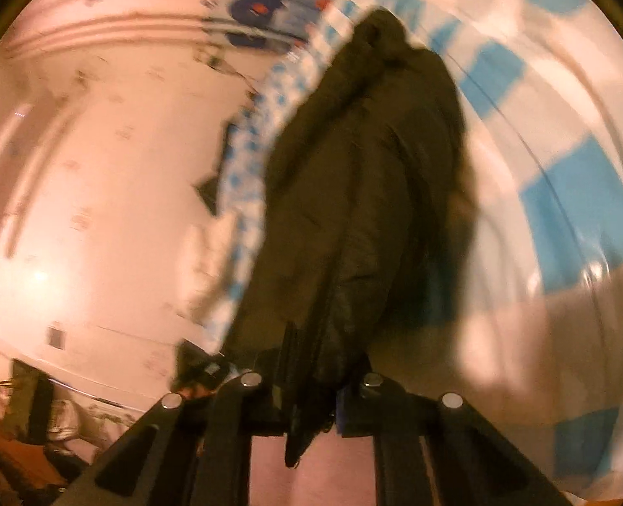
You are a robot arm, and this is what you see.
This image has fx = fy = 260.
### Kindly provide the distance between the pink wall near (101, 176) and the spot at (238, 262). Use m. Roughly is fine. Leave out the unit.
0.92

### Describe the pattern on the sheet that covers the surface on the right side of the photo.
It has a pattern of blue and white checks.

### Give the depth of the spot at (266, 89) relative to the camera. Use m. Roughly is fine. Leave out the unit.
0.89

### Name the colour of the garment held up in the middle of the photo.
Dark brown or black

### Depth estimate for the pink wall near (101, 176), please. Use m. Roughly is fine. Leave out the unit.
0.91

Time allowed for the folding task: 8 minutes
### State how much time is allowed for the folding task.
The folding task is allowed 8 minutes.

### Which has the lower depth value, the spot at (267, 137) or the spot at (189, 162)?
spot at (267, 137)

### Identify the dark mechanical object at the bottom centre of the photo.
It is the gripper, with its black jointed fingers.

